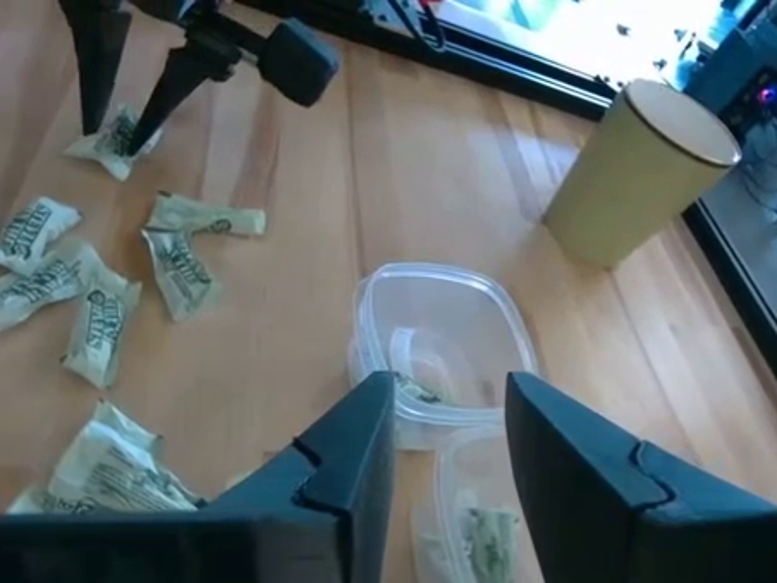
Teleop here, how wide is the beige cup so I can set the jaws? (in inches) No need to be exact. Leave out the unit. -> 3
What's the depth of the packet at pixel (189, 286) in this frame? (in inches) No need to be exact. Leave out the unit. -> 11
